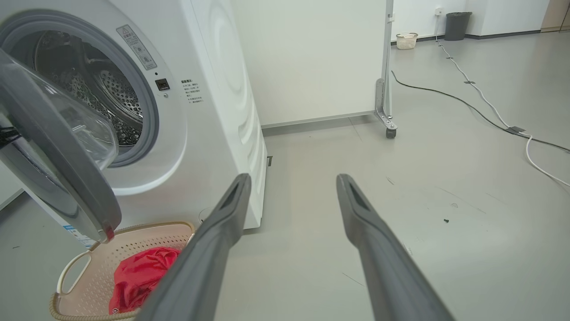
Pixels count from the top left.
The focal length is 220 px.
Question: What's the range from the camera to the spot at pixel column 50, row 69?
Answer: The camera sees the spot at pixel column 50, row 69 at a depth of 46.2 centimetres.

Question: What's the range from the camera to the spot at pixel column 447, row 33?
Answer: The camera sees the spot at pixel column 447, row 33 at a depth of 280.4 centimetres.

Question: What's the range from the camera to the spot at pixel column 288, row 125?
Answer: The camera sees the spot at pixel column 288, row 125 at a depth of 127.2 centimetres.

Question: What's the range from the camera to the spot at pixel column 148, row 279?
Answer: The camera sees the spot at pixel column 148, row 279 at a depth of 47.4 centimetres.

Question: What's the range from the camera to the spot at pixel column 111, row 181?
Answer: The camera sees the spot at pixel column 111, row 181 at a depth of 56.6 centimetres.

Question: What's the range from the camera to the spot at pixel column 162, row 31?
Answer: The camera sees the spot at pixel column 162, row 31 at a depth of 35.9 centimetres.

